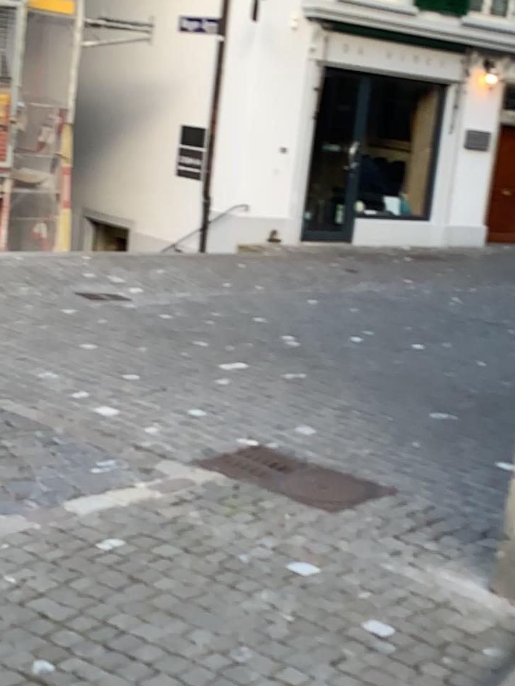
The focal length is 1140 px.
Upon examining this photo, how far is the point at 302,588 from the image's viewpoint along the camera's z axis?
4372 mm

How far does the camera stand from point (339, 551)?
479cm

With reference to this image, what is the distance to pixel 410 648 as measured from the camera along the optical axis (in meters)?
3.94

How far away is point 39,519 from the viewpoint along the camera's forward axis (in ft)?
16.0

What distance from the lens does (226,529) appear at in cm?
494
